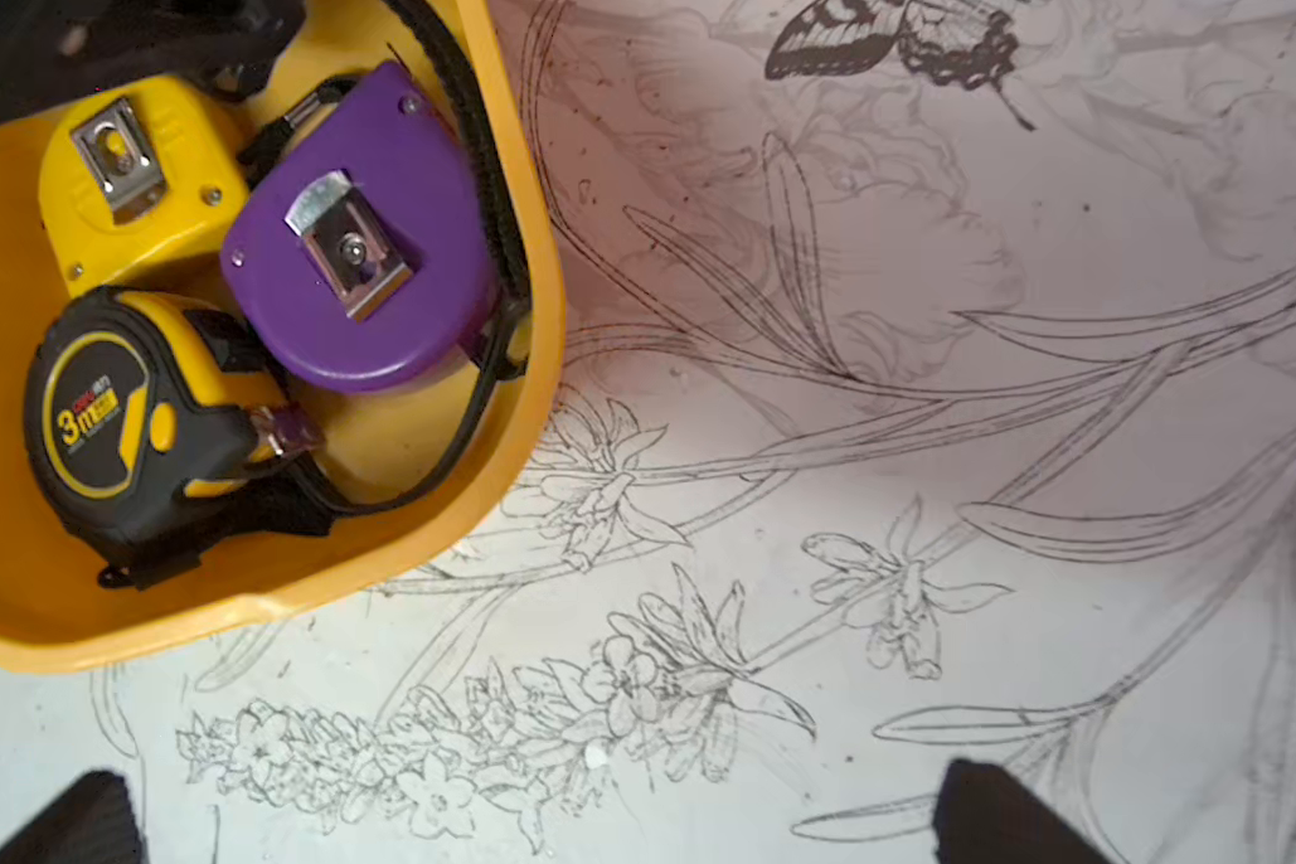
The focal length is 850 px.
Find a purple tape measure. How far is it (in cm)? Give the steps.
Position in the image: (360, 278)
Opposite edges: (272, 350), (466, 160)
Size in the image = sqrt((466 - 272)^2 + (350 - 160)^2) = 272 px
Physical size ≈ 6.5 cm
Distance = focal length * physical size / size in the image = 850 * 6.5 / 272 = 20.3 cm
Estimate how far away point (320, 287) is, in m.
0.21
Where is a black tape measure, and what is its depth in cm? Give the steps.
Position in the image: (159, 409)
Opposite edges: (32, 464), (281, 388)
Size in the image = sqrt((281 - 32)^2 + (464 - 388)^2) = 260 px
Physical size ≈ 6.6 cm
Distance = focal length * physical size / size in the image = 850 * 6.6 / 260 = 21.6 cm
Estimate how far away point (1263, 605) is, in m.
0.19
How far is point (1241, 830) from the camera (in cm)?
18.5
